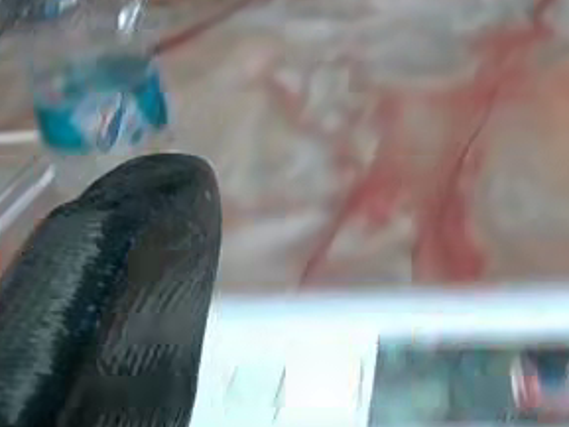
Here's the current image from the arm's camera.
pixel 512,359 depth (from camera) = 20.7 cm
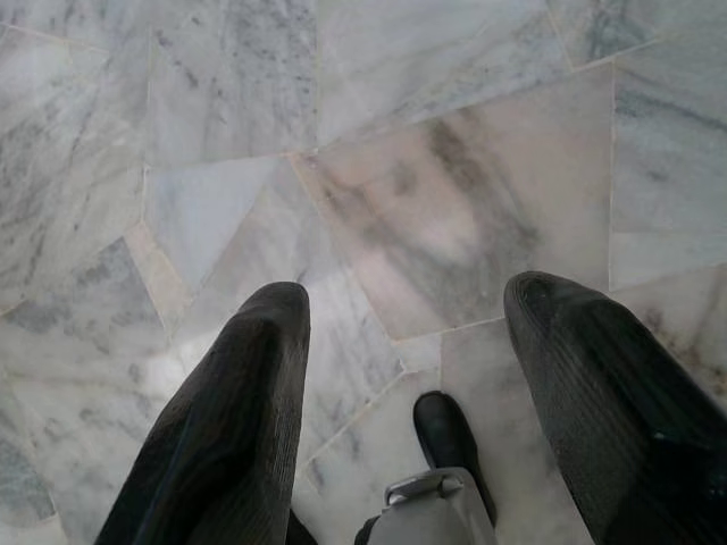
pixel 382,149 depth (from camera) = 70.3 cm
